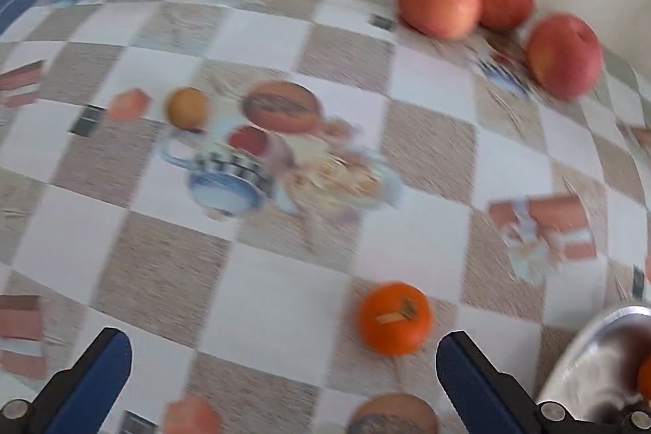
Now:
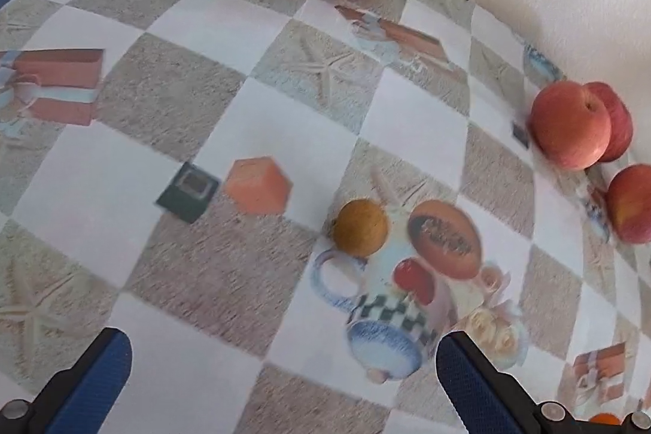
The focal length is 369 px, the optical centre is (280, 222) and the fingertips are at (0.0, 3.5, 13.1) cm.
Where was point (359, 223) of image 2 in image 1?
[182, 106]
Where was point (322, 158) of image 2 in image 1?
[172, 78]
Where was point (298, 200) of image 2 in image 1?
[154, 107]
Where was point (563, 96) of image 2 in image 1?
out of view
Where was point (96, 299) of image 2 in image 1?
[34, 192]
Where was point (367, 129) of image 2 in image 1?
[209, 51]
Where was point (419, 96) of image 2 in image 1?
[260, 18]
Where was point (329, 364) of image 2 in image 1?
[173, 206]
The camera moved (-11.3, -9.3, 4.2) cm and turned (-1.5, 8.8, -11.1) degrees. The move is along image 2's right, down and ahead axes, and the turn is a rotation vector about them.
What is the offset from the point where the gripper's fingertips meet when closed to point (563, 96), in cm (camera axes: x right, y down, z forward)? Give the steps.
Same point in image 1: out of view, so can't triangulate
Depth by eye ≈ 21.1 cm
Right of the camera ≈ 22.0 cm
Down from the camera ≈ -9.9 cm
Offset = (right, down, depth) − fingertips = (22.0, -9.9, 21.1) − (0.0, 3.5, 13.1) = (22.0, -13.4, 8.0) cm
Would the fingertips close on that exact spot? no
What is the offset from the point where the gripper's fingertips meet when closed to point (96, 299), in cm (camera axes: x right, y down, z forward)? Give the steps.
Same point in image 1: (34, 192)
Lens distortion: too large to triangulate
Depth by eye ≈ 14.0 cm
Right of the camera ≈ -7.8 cm
Down from the camera ≈ 3.2 cm
Offset = (right, down, depth) − fingertips = (-7.8, 3.2, 14.0) − (0.0, 3.5, 13.1) = (-7.8, -0.3, 0.9) cm
Would the fingertips close on that exact spot? no
